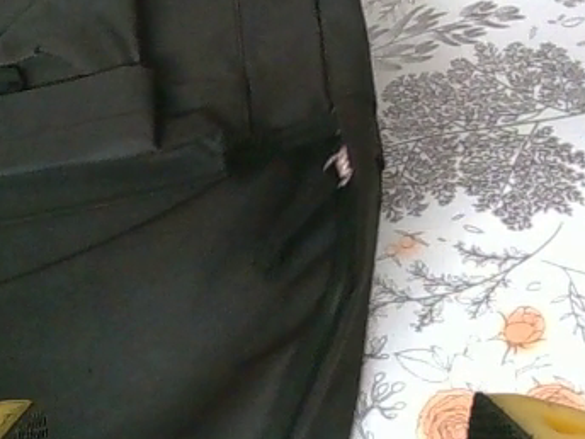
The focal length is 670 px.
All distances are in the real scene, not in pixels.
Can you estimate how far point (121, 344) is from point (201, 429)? I'd say 50 mm.
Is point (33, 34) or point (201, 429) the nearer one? Going with point (201, 429).
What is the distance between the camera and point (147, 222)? The camera is 288 mm from point (147, 222).
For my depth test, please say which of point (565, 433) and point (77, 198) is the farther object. Point (77, 198), I'd say.
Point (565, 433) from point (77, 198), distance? Approximately 251 mm.
